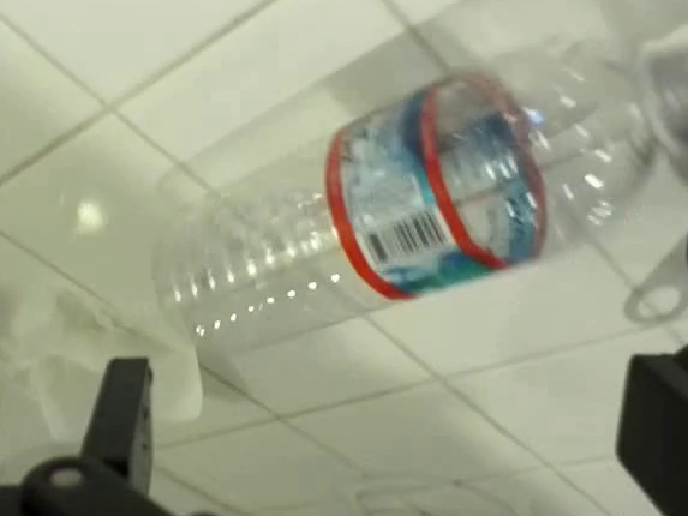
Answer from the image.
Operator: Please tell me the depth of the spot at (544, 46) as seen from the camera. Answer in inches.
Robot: About 10.9 inches.
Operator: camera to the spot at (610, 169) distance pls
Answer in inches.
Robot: About 12.5 inches.
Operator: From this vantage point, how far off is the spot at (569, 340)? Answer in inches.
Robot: About 16.0 inches.
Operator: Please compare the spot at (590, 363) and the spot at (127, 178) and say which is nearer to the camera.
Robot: The spot at (127, 178).
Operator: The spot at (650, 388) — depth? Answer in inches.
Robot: About 6.1 inches.
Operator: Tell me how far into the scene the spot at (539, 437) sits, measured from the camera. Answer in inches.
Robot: About 19.1 inches.
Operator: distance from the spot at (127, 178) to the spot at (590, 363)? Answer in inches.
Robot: About 8.8 inches.
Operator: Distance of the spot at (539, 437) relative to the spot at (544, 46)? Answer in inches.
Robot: About 10.4 inches.
